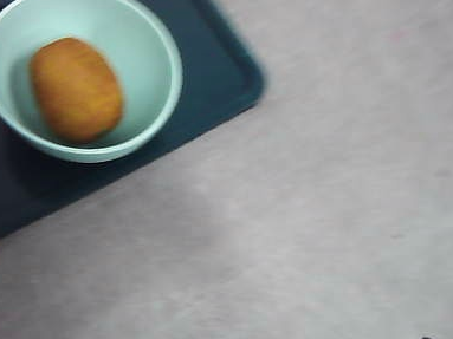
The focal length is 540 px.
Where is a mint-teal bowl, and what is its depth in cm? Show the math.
Position in the image: (96, 14)
Opposite edges: (13, 1), (151, 139)
Size in pixels = √((151 - 13)² + (139 - 1)²) = 195 px
Physical size ≈ 12.6 cm
Depth = focal length × physical size / size in pixels = 540 × 12.6 / 195 = 34.9 cm
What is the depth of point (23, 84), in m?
0.367
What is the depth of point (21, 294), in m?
0.346
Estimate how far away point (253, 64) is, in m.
0.432
